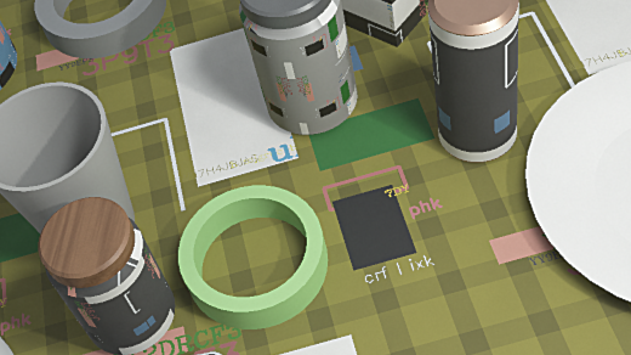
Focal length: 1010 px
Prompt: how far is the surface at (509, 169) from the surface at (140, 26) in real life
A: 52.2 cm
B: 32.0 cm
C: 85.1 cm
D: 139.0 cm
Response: B

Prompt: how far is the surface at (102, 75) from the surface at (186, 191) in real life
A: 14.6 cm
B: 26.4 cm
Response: A

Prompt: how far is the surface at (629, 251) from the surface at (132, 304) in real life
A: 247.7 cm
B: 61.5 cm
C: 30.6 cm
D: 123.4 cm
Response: C

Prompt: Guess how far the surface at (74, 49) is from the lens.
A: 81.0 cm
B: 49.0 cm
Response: A

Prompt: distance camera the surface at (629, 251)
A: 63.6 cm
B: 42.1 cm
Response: A

